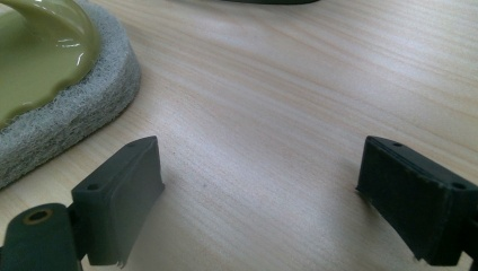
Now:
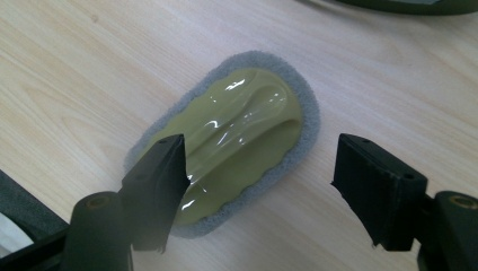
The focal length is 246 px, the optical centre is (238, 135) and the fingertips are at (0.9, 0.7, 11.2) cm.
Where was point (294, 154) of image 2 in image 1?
[79, 93]
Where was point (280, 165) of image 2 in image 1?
[48, 106]
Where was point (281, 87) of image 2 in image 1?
out of view
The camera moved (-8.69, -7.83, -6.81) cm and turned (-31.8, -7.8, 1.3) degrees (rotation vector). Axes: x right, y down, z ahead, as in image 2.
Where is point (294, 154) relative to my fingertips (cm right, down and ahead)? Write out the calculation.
Same point in image 1: (79, 93)
Lens distortion: small
With the camera's turn undone = (79, 93) rotated by (31.8, 7.8, -1.3) degrees = (83, -65)
Disparity in y = -65 − 154 = -219 px
Pixels from centre = -65 − 135 = -200 px
Depth = (focal length × move down − pixels from centre × move ahead) ÷ disparity = (246 × (-7.83) − (-200) × (-6.81)) ÷ (-219) = (-1926.18 − 1362) ÷ (-219) = -3288.18 ÷ (-219) = 15.0 cm
Right of the camera = (x − centre x) × depth ÷ focal length = (294 − 238) × 15.0 ÷ 246 = 3.4 cm
Down from the camera = (y − centre y) × depth ÷ focal length = (154 − 135) × 15.0 ÷ 246 = 1.2 cm
From the fingertips = (right, down, depth) − fingertips = (3.4, 1.2, 15.0) − (0.9, 0.7, 11.2) = (2.5, 0.5, 3.8) cm
Would the fingertips close on that exact spot? no
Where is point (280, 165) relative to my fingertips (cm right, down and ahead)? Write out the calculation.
Same point in image 1: (48, 106)
Lens distortion: small
With the camera's turn undone = (48, 106) rotated by (31.8, 7.8, -1.3) degrees = (57, -43)
Disparity in x = 57 − 280 = -223 px
Pixels from centre = 57 − 238 = -181 px
Depth = (focal length × move right − pixels from centre × move ahead) ÷ disparity = (246 × (-8.69) − (-181) × (-6.81)) ÷ (-223) = (-2137.74 − 1232.61) ÷ (-223) = -3370.35 ÷ (-223) = 15.1 cm
Right of the camera = (x − centre x) × depth ÷ focal length = (280 − 238) × 15.1 ÷ 246 = 2.6 cm
Down from the camera = (y − centre y) × depth ÷ focal length = (165 − 135) × 15.1 ÷ 246 = 1.8 cm
From the fingertips = (right, down, depth) − fingertips = (2.6, 1.8, 15.1) − (0.9, 0.7, 11.2) = (1.7, 1.1, 3.9) cm
Would the fingertips close on that exact spot? no
